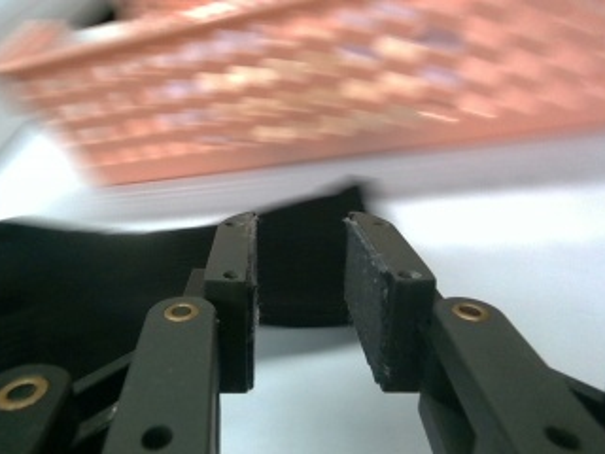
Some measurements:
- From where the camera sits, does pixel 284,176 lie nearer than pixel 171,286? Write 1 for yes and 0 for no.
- 0
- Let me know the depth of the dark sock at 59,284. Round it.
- 0.19 metres.
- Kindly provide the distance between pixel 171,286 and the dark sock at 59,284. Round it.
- 0.06 metres.
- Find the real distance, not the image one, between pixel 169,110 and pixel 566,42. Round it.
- 0.16 metres.
